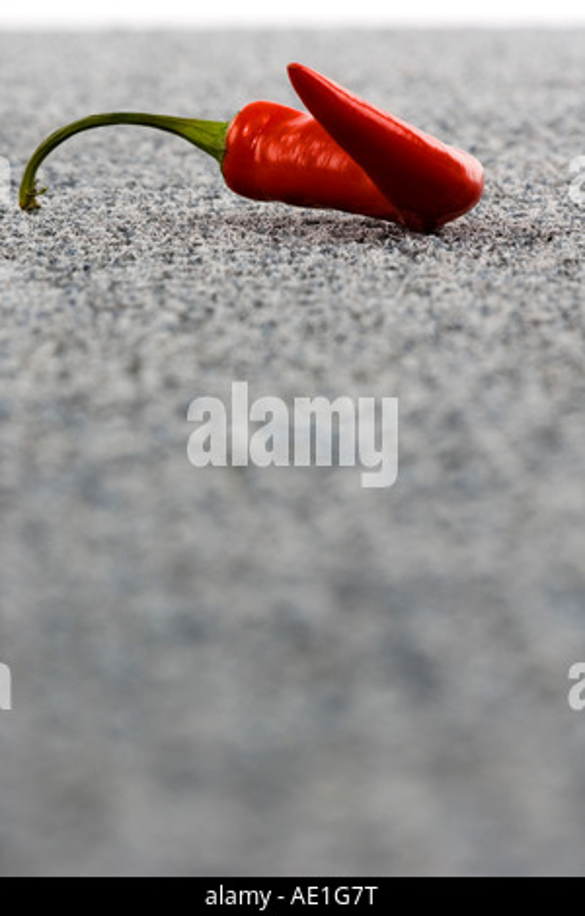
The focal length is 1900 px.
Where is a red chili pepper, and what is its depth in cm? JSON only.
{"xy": [258, 158], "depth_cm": 31.0}
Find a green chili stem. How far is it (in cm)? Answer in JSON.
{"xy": [170, 125], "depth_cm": 31.2}
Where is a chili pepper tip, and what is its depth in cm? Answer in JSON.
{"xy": [394, 154], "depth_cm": 29.7}
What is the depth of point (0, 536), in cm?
22.0
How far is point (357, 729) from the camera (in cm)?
19.8
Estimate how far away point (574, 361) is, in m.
0.25
